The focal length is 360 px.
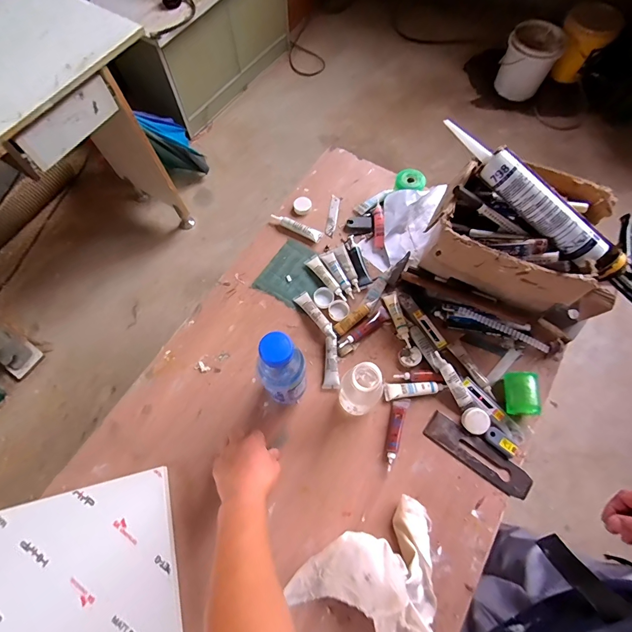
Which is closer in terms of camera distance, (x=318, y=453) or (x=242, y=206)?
(x=318, y=453)

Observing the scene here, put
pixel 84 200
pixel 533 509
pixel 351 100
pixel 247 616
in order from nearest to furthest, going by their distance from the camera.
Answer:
pixel 247 616, pixel 533 509, pixel 84 200, pixel 351 100

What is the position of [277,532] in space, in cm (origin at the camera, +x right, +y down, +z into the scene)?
(-5.2, 29.4, 49.5)

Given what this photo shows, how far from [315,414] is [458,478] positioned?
22.8cm

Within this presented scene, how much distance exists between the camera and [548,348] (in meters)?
0.61

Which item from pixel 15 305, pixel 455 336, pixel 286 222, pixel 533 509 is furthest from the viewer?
pixel 15 305

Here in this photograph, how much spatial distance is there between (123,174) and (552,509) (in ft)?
6.48

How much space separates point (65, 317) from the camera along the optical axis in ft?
4.50

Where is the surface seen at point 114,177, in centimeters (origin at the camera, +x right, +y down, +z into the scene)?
(-87.6, -60.2, 158.6)

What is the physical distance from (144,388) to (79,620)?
292mm

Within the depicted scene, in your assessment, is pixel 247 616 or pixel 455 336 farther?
pixel 455 336

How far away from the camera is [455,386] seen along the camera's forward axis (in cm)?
56.5

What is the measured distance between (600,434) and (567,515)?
32.4 centimetres

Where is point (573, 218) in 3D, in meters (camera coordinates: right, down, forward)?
(0.380, -0.144, 0.538)

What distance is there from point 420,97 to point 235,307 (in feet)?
5.86

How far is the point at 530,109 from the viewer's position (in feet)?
7.16

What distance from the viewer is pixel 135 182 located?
57.59 inches

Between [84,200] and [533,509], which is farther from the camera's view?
[84,200]

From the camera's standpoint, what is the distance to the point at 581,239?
53.3 cm

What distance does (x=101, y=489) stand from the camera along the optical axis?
1.675ft

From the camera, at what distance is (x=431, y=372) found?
0.58m

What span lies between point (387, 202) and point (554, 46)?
2199 millimetres

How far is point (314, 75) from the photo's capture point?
1.94 m
